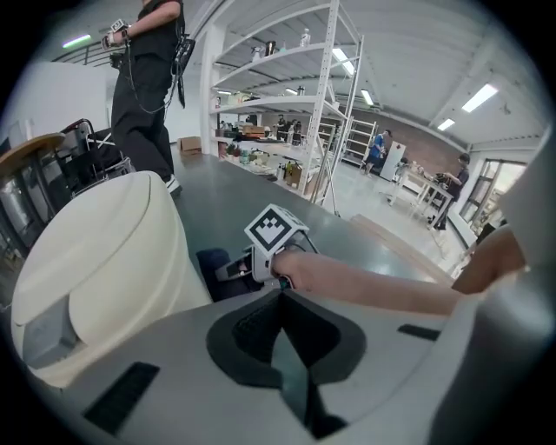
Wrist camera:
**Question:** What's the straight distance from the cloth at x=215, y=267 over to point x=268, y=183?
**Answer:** 0.985 meters

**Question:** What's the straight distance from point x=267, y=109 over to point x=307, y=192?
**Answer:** 1.164 meters

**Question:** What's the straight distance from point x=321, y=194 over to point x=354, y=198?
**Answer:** 1.108 meters

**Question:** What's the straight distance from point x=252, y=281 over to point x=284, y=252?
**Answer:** 0.086 meters

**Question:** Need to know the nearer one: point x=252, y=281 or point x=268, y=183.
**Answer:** point x=252, y=281

